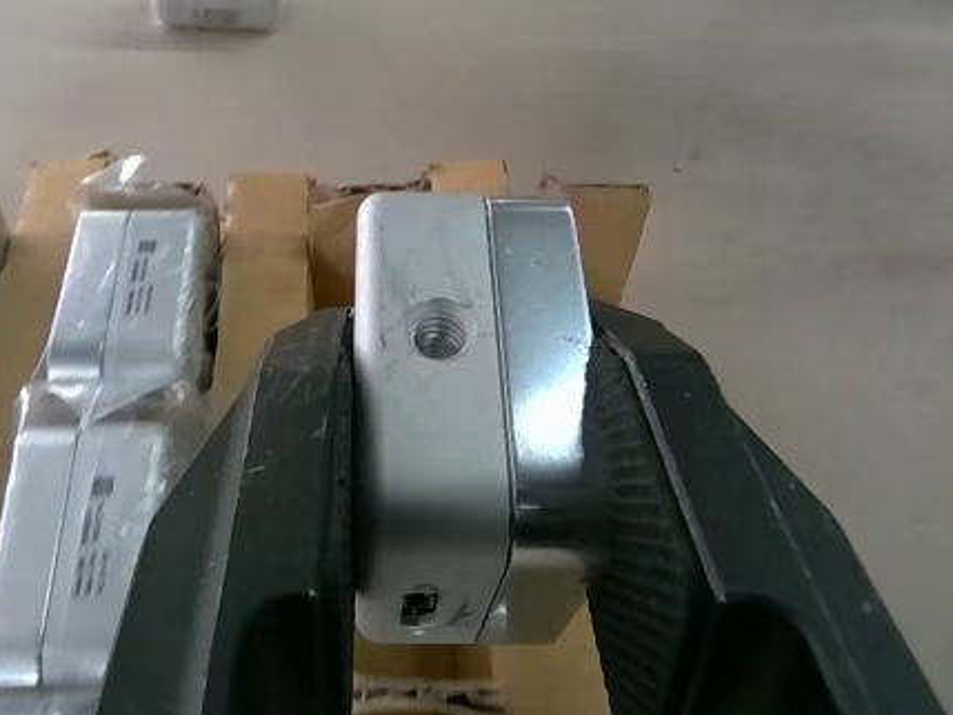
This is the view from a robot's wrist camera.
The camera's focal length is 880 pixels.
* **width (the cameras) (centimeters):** 2.0
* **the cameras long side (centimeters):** 4.4
